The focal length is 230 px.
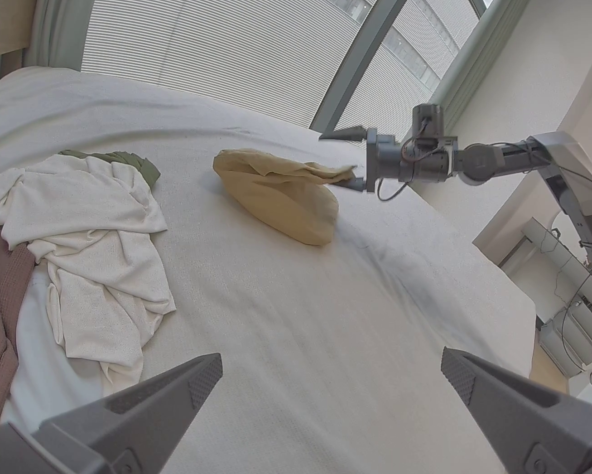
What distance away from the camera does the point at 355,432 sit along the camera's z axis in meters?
0.18

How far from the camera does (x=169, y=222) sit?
0.30 meters

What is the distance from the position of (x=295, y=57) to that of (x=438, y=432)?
1530 millimetres

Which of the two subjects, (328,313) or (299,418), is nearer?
(299,418)

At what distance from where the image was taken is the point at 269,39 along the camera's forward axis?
3.216 feet

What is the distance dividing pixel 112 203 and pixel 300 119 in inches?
54.08

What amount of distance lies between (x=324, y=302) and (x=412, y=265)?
0.931 ft

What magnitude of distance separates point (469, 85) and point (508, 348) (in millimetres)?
1983

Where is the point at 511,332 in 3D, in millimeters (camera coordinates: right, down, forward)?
(562, 257, 436)

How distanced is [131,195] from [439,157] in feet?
1.43

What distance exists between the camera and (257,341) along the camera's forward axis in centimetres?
22.9

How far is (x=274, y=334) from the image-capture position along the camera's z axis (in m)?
0.24

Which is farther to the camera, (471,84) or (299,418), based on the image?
(471,84)

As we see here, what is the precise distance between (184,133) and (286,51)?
93.7 cm

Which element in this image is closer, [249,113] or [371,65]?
[249,113]

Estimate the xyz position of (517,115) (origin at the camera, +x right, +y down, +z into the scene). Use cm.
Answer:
(168.8, -97.1, 121.0)

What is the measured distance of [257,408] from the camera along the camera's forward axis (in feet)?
0.58

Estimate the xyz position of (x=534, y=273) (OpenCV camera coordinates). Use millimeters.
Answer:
(2282, 362, 1550)

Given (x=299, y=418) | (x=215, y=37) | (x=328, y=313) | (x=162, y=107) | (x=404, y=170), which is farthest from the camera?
(x=215, y=37)

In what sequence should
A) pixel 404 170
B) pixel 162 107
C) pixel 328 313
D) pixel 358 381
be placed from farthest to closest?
1. pixel 162 107
2. pixel 404 170
3. pixel 328 313
4. pixel 358 381

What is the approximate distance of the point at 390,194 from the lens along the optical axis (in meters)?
0.87

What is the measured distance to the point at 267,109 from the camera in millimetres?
1246

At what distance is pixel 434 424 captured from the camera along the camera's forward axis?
0.666 feet
